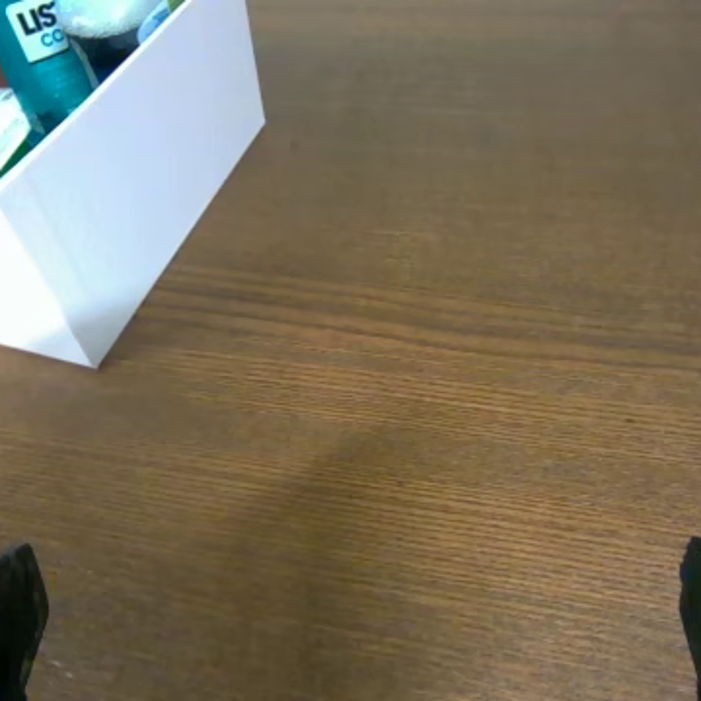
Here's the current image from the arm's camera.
Relative to my fingertips, how far to the side is the teal bottle, in centimeters?

left 14.1 centimeters

Is the box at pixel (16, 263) right of the gripper or left of it?

left

How much reach is still needed along the approach axis to get level with the box, in centimeters?

14.6 centimeters

in gripper frame, up/down to the box, in centimeters?

up 0.5 centimeters

Compute the up-down displacement of the teal bottle from the gripper's pointing axis in the end effector's frame. (Unit: centimeters)

up 6.6 centimeters

remaining TCP advance to the teal bottle, in centimeters?

24.5 centimeters

